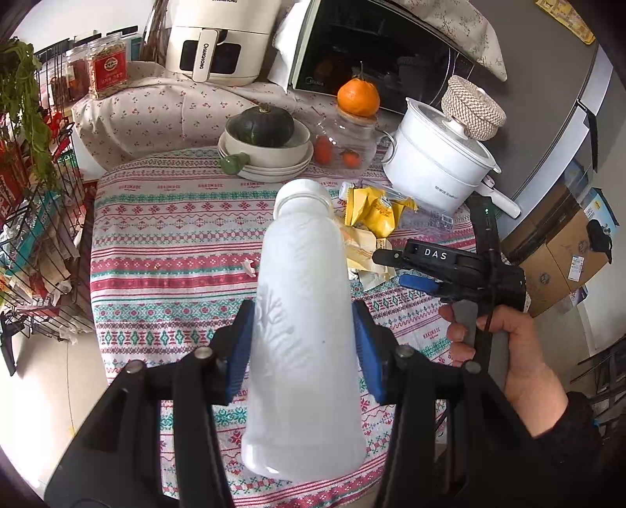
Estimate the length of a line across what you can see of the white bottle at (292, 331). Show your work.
Actual size ≈ 4.3 cm
Edges: (252, 335), (353, 325)
Size in pixels = √((353 − 252)² + (335 − 325)²) = 101 px
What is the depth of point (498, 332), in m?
0.148
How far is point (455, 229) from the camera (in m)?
0.473
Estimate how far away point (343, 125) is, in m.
0.408
